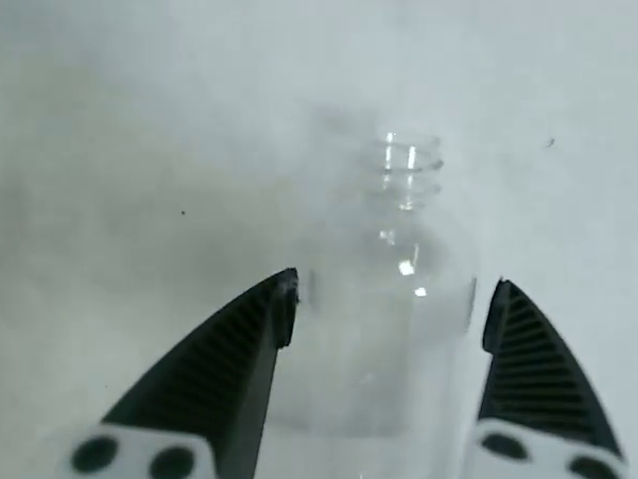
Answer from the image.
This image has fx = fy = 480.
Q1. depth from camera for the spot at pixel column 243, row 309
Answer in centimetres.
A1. It's about 11.8 cm away.

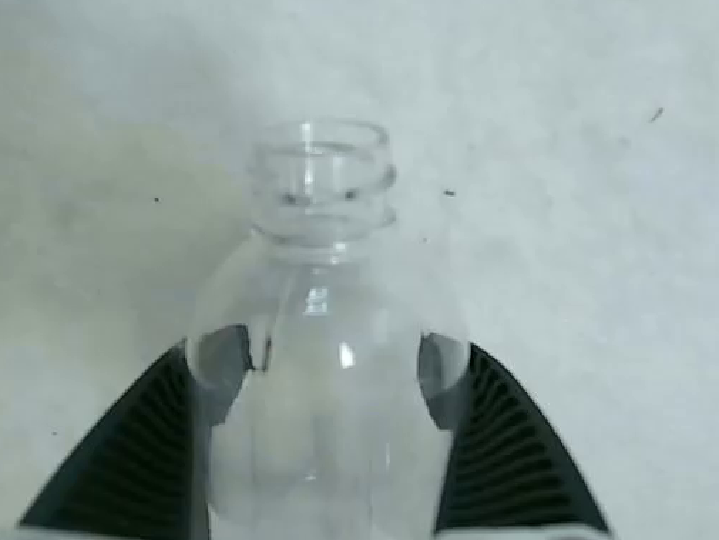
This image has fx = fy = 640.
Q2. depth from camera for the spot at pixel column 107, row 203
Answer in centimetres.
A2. It's about 13.8 cm away.

